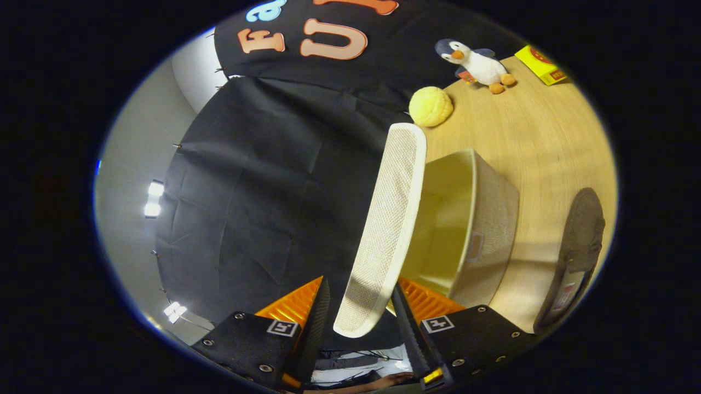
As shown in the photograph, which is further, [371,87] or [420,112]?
[371,87]

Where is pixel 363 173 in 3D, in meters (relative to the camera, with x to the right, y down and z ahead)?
(0.045, -0.190, 0.964)

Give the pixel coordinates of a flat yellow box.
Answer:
(541,64)

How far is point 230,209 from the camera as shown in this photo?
0.749 m

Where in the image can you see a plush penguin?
(477, 64)

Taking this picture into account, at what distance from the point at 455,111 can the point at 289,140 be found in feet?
2.655

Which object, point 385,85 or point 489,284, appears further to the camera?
point 385,85

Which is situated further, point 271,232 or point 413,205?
point 271,232

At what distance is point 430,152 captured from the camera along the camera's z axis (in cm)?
53.6

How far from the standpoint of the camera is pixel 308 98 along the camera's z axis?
0.857 metres

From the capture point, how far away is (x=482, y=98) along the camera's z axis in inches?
12.31

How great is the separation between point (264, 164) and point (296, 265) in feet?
2.011

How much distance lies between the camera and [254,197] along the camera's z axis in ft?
2.605

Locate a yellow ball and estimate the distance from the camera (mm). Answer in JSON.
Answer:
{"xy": [431, 106], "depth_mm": 410}

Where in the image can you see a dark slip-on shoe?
(575, 254)

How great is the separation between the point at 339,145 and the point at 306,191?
33.6cm

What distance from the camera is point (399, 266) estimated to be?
0.386ft

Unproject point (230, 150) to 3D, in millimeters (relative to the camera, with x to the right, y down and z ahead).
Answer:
(-685, -336, 772)

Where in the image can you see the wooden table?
[526, 137]

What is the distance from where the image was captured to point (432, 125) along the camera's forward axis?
0.463 meters

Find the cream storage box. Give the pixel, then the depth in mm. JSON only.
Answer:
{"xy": [489, 230], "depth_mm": 167}

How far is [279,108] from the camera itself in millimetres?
843

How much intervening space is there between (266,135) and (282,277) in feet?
2.856
